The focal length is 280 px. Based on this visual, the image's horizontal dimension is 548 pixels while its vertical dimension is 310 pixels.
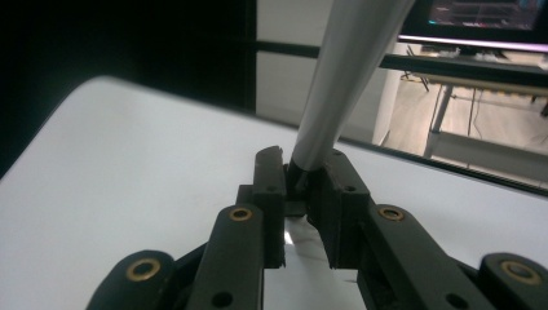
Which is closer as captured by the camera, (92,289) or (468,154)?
(92,289)

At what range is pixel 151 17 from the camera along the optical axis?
109.5 centimetres

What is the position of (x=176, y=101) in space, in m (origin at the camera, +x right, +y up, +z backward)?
(-0.062, 0.034, -0.179)

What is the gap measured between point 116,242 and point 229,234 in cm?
11.3

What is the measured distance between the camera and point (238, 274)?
5.2 cm

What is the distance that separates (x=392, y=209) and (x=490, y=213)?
0.187 feet

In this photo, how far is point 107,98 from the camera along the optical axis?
0.202m

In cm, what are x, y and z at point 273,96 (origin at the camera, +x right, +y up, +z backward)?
(-0.1, 38.0, -183.1)

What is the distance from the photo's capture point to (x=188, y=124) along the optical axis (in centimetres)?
16.6

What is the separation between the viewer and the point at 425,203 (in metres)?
0.108

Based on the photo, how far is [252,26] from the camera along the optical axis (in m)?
1.394

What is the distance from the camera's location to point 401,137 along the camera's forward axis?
2318 millimetres

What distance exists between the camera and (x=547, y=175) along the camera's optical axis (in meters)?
1.250

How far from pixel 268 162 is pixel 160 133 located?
4.00 inches

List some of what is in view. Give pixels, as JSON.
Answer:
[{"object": "slim grey marker-like stick", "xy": [343, 78]}]

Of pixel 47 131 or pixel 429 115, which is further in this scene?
pixel 429 115

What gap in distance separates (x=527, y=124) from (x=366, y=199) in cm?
314.7

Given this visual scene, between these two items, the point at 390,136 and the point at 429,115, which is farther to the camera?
the point at 429,115
